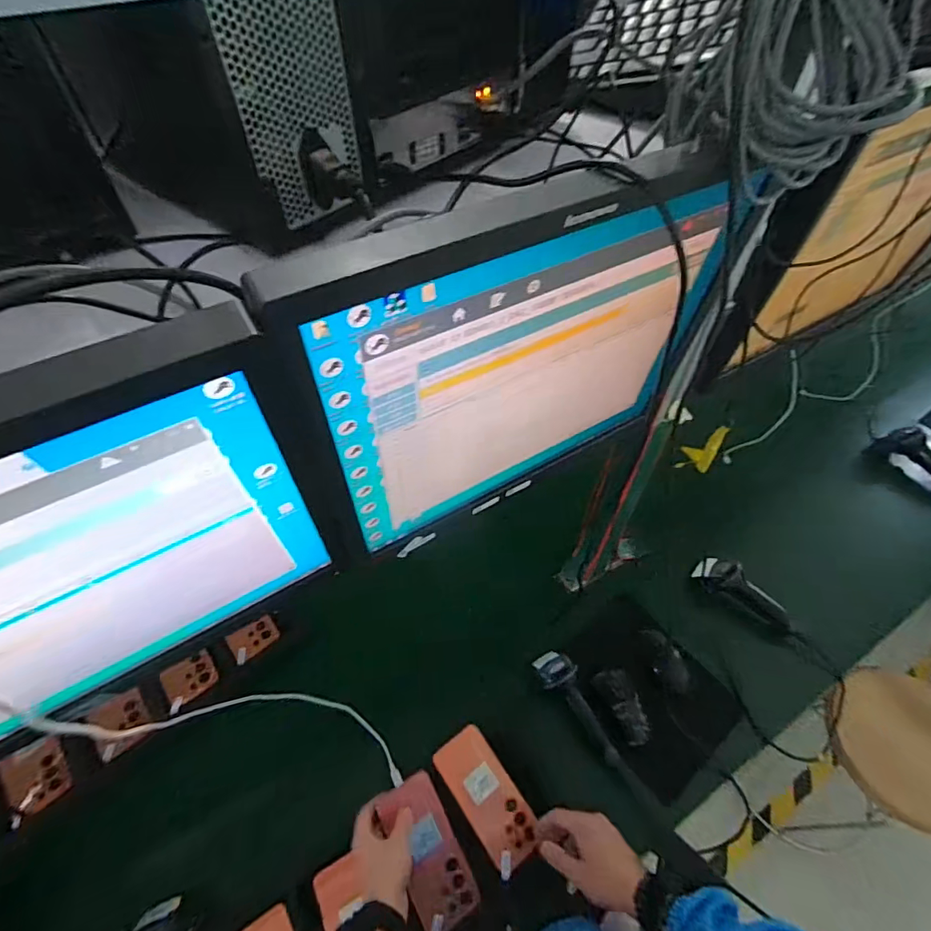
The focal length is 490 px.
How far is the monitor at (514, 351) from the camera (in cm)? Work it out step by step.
Opposite edges: (272, 355), (726, 171)
Physical size parallel to the image plane ≈ 38.6 cm
Size in the image = √((726 − 272)² + (355 − 171)²) = 490 px
Distance = focal length × physical size / size in the image = 490 × 38.6 / 490 = 38.6 cm
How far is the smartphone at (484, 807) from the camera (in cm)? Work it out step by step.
Opposite edges: (452, 738), (526, 859)
Physical size parallel to the image plane ≈ 19.6 cm
Size in the image = √((526 − 452)² + (859 − 738)²) = 142 px
Distance = focal length × physical size / size in the image = 490 × 19.6 / 142 = 67.6 cm
